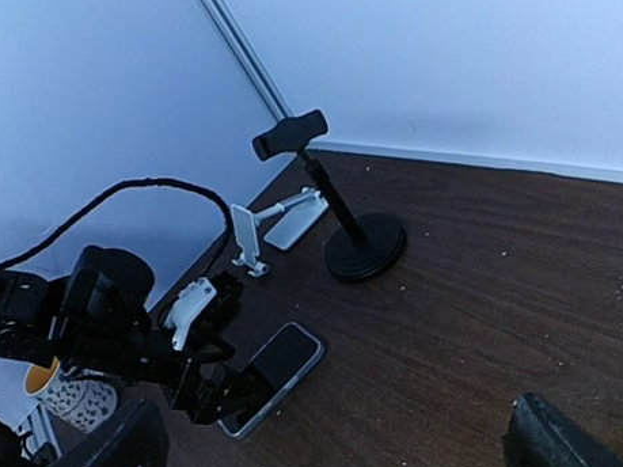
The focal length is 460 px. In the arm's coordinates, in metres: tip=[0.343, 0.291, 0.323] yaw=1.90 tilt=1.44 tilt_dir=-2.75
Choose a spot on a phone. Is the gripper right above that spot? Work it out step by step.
Phone: pixel (291, 352)
Going straight down, the gripper lands: below the picture
Error right in the picture ≈ -0.194 m
Error up in the picture ≈ 0.279 m
Picture right, in the arm's axes = (cos(yaw), sin(yaw)) = (cos(1.90), sin(1.90)) = (-0.323, 0.946)
Picture up, in the arm's axes = (-sin(yaw), cos(yaw)) = (-0.946, -0.323)
Move = error right × picture right + error up × picture up = -0.194 × (-0.323, 0.946) + 0.279 × (-0.946, -0.323) = (-0.201, -0.274) m
Target = tip + move = (0.343, 0.291) + (-0.201, -0.274) = (0.142, 0.017) m
Distance to move = √((-0.201)² + (-0.274)²) = 0.340 m
Lined up (within 0.02 m)? 0.340 ≥ 0.02, so no
